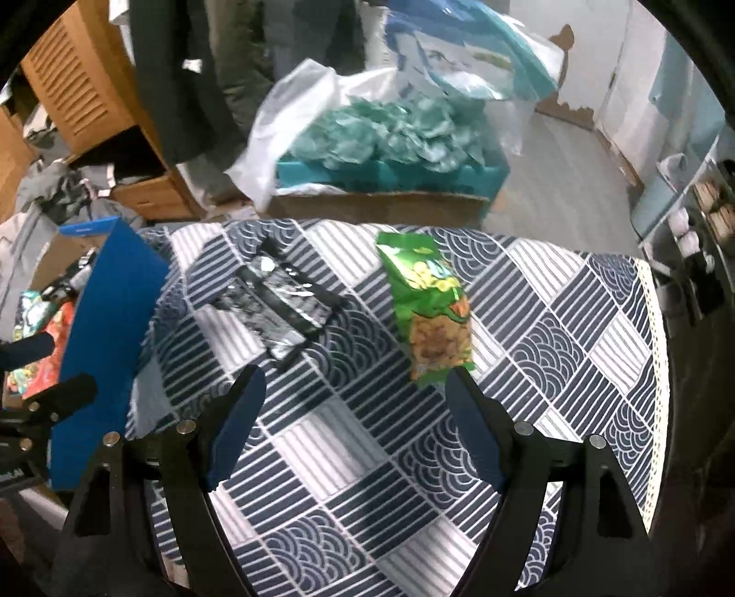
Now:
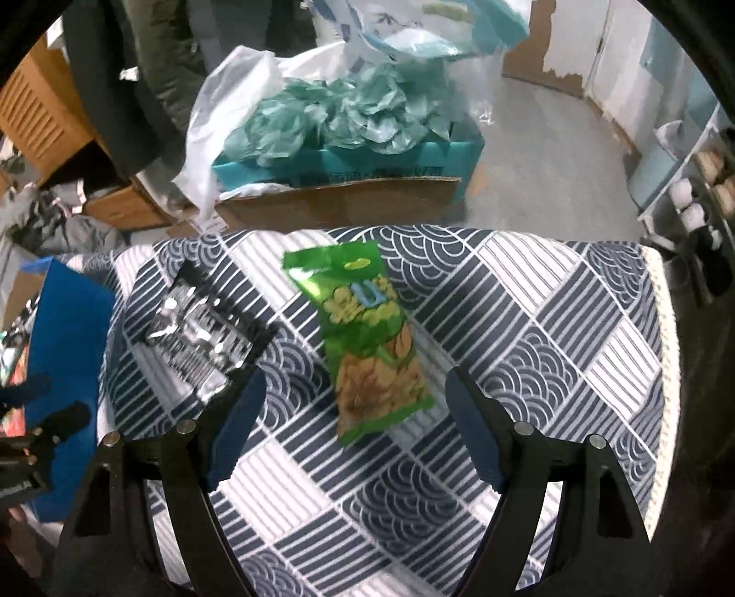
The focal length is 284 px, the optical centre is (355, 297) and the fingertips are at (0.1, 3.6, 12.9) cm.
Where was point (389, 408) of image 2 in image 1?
[448, 361]
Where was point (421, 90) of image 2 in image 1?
[466, 122]
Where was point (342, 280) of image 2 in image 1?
[419, 257]
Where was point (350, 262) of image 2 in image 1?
[417, 249]
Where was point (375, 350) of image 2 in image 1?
[444, 310]
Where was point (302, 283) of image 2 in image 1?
[389, 256]
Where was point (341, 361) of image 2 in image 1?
[411, 322]
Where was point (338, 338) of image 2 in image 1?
[410, 303]
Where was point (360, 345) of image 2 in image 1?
[431, 307]
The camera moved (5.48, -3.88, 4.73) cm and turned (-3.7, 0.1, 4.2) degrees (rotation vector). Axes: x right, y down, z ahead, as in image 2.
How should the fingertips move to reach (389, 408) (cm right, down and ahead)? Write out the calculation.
In image 1: (448, 361)
Lens distortion: small
Corrected for the turn = (448, 361) rotated by (3.7, -0.1, -4.2) degrees = (450, 335)
Disparity in y = 335 - 408 = -73 px
Pixels from centre = 335 - 297 = 38 px
Depth = (focal length * move down - pixels from centre * move ahead) / disparity = (284 * (-3.88) - 38 * 4.73) / (-73) = (-1101.92 - 179.74) / (-73) = -1281.66 / (-73) = 17.6 cm
Right of the camera: about 2.2 cm
Down from the camera: about 7.3 cm
Offset = (right, down, depth) - fingertips = (2.2, 7.3, 17.6) - (0.1, 3.6, 12.9) = (2.1, 3.7, 4.7) cm
Between the fingers? no
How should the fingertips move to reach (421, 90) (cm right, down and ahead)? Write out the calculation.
In image 1: (466, 122)
Lens distortion: too large to triangulate
Estimated depth: about 22.2 cm
Right of the camera: about 6.6 cm
Down from the camera: about -20.5 cm
Offset = (right, down, depth) - fingertips = (6.6, -20.5, 22.2) - (0.1, 3.6, 12.9) = (6.5, -24.1, 9.3) cm
Between the fingers? no
